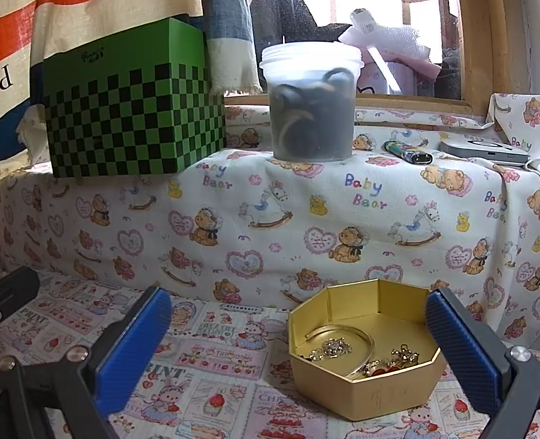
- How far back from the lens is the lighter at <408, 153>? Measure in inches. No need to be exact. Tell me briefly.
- Its depth is about 10in.
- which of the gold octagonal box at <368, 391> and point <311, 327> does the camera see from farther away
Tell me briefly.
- Looks like point <311, 327>.
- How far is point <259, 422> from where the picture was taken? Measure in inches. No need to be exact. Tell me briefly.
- Approximately 7in.
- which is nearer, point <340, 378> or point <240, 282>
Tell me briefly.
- The nearer one is point <340, 378>.
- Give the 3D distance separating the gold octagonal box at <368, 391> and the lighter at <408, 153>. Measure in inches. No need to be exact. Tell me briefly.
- ~8in
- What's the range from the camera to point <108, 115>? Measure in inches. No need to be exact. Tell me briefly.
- That's 9in.
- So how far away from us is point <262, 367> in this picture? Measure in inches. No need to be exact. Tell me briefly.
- Roughly 9in.
